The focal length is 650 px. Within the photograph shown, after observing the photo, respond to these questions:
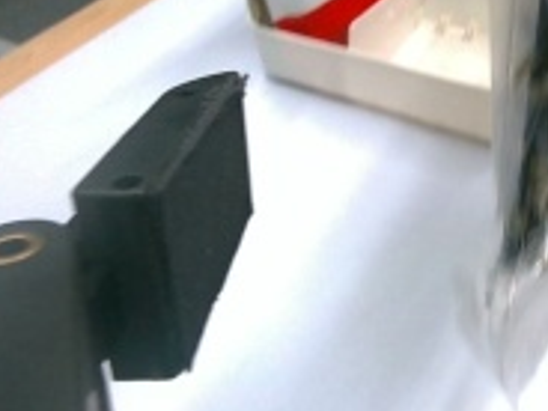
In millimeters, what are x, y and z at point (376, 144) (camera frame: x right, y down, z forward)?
(71, -42, 436)

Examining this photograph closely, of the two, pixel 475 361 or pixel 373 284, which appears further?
pixel 373 284

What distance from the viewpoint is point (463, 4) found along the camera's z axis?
498mm

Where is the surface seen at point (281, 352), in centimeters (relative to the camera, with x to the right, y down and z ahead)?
(0.5, 7.3, 33.2)

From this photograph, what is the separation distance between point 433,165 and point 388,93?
0.061 meters

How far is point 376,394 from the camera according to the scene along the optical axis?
309 mm

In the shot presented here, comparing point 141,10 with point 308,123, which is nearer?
point 308,123

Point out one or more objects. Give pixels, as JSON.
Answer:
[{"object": "white box", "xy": [394, 61]}]

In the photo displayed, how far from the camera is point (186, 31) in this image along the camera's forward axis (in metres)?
0.567

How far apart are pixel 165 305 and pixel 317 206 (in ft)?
1.070

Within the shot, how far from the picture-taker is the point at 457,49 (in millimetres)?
498

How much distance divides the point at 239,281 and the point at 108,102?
20.2 centimetres

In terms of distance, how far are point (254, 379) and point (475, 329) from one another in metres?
0.113

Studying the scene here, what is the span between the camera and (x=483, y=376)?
30.9cm

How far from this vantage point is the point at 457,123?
422 mm

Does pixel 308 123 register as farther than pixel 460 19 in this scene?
No

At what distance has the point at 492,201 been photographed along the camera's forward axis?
0.388 meters

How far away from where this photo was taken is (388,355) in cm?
32.2
